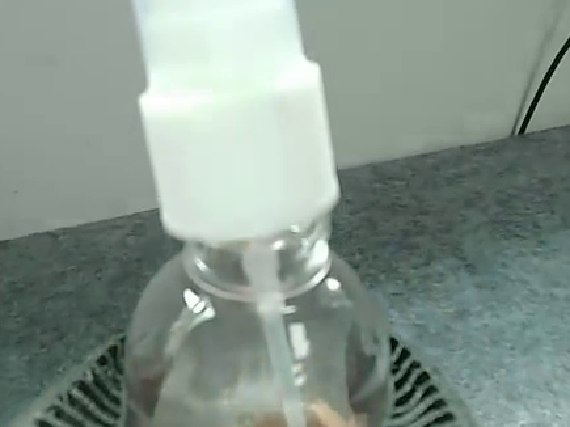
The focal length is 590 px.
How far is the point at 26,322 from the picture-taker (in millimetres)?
245

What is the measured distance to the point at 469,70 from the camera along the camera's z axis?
0.362m

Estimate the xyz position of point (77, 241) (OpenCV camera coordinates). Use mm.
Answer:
(-105, 14, 294)

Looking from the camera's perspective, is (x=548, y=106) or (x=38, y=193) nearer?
(x=38, y=193)

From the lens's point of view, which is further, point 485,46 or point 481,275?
point 485,46

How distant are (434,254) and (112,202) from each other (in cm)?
16.7

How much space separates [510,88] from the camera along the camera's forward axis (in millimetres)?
382

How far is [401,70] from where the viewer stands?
0.342m

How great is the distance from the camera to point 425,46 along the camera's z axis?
0.340 metres

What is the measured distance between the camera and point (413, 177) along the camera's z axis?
35.2cm

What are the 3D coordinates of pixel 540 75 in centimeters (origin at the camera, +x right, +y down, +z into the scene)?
(16.1, -8.7, 38.7)

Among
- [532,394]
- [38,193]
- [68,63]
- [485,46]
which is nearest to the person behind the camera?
[532,394]

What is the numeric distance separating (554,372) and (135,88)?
0.219 meters

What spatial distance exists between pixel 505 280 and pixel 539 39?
0.573 feet

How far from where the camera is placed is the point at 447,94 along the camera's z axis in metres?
0.365

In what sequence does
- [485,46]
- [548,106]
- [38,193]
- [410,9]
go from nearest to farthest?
1. [38,193]
2. [410,9]
3. [485,46]
4. [548,106]

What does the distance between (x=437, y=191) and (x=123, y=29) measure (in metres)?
0.188

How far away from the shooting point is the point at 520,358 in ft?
0.775

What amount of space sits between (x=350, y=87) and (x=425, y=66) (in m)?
0.048

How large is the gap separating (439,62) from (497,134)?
7.8 centimetres

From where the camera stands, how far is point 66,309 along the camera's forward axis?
0.828ft

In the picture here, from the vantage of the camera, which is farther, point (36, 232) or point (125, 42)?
point (36, 232)

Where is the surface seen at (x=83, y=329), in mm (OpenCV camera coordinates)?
(-85, 49, 243)
